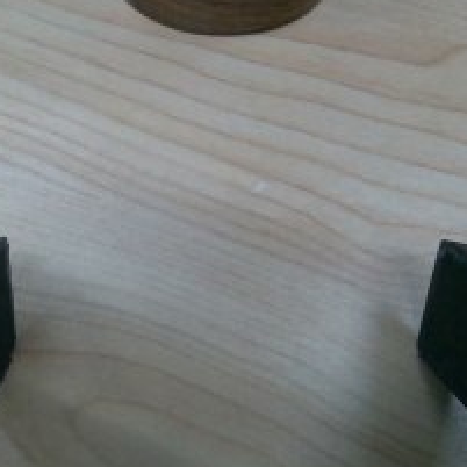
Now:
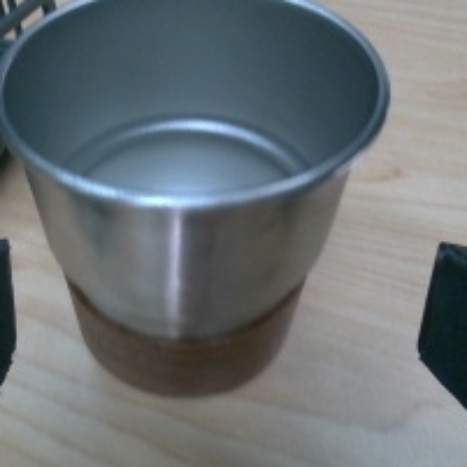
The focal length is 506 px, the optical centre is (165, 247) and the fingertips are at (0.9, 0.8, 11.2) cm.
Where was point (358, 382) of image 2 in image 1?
[399, 29]
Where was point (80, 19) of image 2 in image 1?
out of view
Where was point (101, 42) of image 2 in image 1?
out of view
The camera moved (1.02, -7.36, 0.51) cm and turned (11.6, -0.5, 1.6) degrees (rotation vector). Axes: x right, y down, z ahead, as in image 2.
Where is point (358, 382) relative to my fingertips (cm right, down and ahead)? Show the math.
Same point in image 1: (399, 29)
Lens distortion: small
Without the rotation = (399, 29) rotated by (-11.6, 0.5, -1.6) degrees = (385, 136)
Parallax in y = 136 - 382 = -246 px
Pixels from centre = 136 - 247 = -111 px
Depth = (focal length * move down - pixels from centre * move ahead) / parallax = (506 * (-7.36) - (-111) * 0.51) / (-246) = (-3724.16 - (-56.61)) / (-246) = -3667.55 / (-246) = 14.9 cm
Right of the camera = (x - centre x) * depth / focal length = (358 - 165) * 14.9 / 506 = 5.7 cm
Down from the camera = (y - centre y) * depth / focal length = (382 - 247) * 14.9 / 506 = 4.0 cm
Offset = (right, down, depth) - fingertips = (5.7, 4.0, 14.9) - (0.9, 0.8, 11.2) = (4.8, 3.2, 3.7) cm
Is that point where the fingertips would close? no
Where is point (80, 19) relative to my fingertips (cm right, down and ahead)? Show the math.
Same point in image 1: out of view, so can't triangulate
Depth by eye ~ 11.7 cm
Right of the camera = (x - centre x) * depth / focal length = (80 - 165) * 11.7 / 506 = -2.0 cm
Down from the camera = (y - centre y) * depth / focal length = (19 - 247) * 11.7 / 506 = -5.3 cm
Offset = (right, down, depth) - fingertips = (-2.0, -5.3, 11.7) - (0.9, 0.8, 11.2) = (-2.9, -6.1, 0.5) cm
Is that point where the fingertips would close? no
